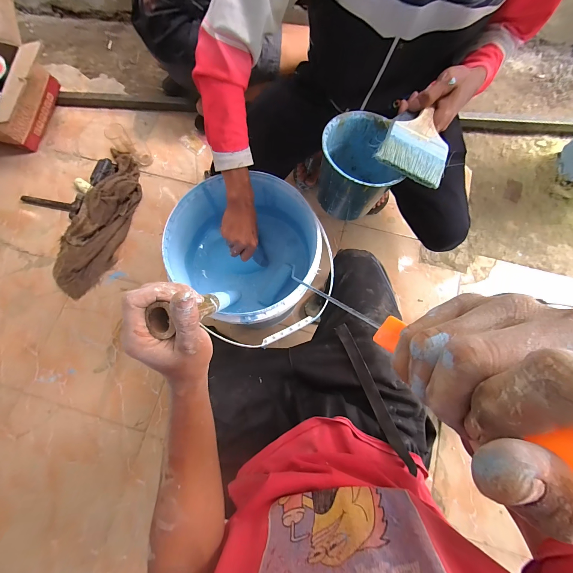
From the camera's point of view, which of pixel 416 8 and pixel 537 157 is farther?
pixel 537 157

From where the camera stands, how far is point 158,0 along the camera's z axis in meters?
0.689

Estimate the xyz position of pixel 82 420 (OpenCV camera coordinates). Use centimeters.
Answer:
(-60.0, 39.3, 77.5)

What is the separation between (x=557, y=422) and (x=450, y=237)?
0.664 m

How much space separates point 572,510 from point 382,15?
2.116 feet

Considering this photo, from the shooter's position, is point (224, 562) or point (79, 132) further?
point (79, 132)

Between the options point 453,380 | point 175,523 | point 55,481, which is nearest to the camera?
point 453,380

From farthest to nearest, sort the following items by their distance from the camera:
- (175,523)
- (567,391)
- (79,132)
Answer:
(79,132) > (175,523) > (567,391)

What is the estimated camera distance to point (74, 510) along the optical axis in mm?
735

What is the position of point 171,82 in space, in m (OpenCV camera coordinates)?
(-0.464, -0.825, 1.065)

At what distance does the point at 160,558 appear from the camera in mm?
295

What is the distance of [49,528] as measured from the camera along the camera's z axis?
0.727 metres

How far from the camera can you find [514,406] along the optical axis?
9.4 centimetres

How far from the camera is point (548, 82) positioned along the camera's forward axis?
3.662ft

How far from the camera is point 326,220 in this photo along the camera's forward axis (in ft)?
2.986

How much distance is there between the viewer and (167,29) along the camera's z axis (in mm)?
714

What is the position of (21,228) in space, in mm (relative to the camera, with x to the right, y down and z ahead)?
(-916, -200, 912)

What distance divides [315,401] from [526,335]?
45.3 cm

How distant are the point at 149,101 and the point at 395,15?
960mm

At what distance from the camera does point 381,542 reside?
0.262 metres

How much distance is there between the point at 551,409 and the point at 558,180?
52.63 inches

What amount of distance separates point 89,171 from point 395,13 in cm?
105.3

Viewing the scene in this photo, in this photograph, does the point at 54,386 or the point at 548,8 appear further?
the point at 54,386
